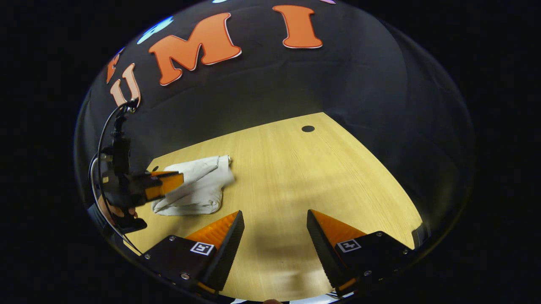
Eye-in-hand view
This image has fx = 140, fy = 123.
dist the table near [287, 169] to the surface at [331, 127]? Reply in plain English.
~297 mm
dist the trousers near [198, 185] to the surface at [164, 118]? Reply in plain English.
~469 mm
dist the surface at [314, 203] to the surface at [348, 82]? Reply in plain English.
~598 mm
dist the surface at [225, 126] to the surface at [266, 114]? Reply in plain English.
~204 mm
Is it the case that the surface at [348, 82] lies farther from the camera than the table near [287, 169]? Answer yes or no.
Yes
